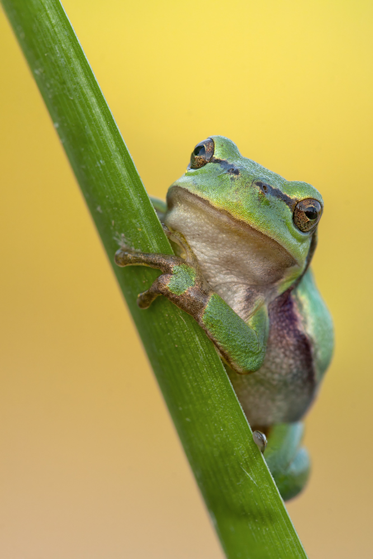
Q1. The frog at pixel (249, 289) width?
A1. 0.7 inches

